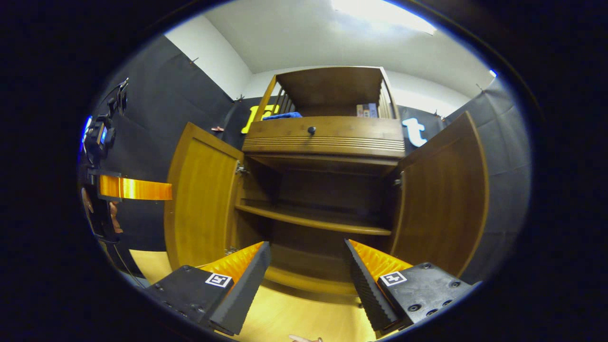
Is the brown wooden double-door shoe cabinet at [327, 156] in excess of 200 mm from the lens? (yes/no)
yes
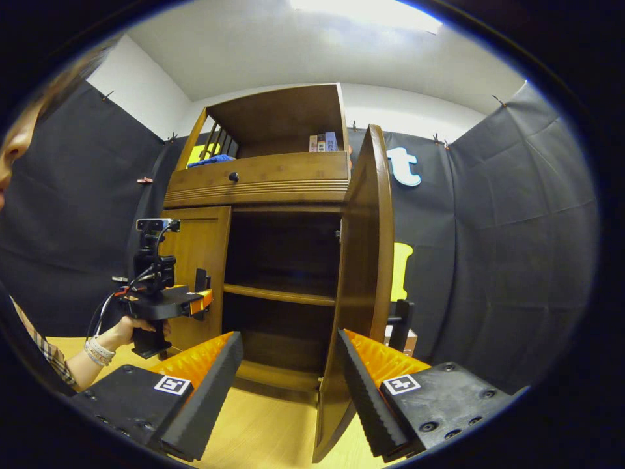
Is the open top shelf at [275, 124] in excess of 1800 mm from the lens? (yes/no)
no
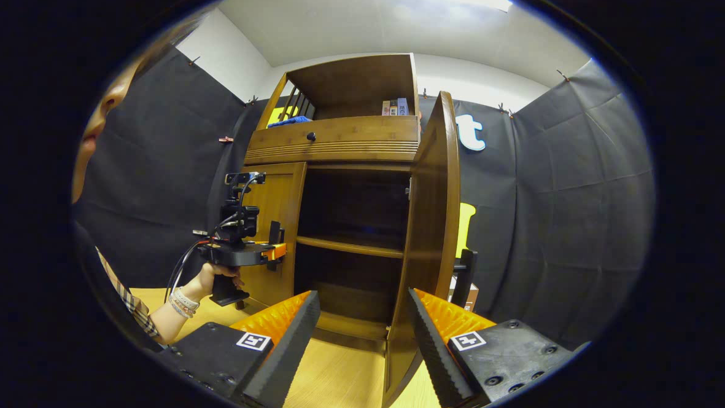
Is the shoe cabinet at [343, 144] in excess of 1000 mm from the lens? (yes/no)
no
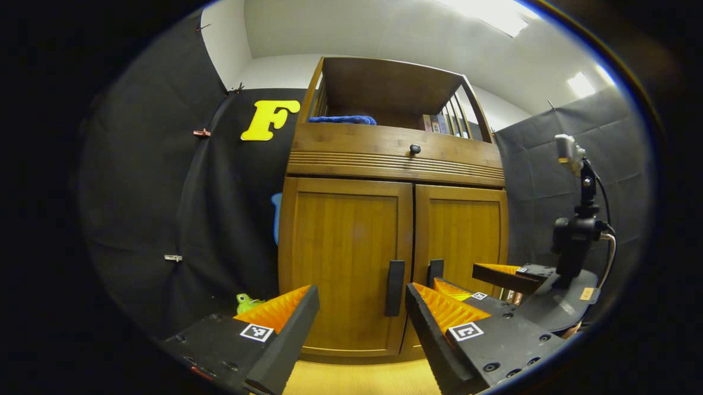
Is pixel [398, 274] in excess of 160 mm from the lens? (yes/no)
yes
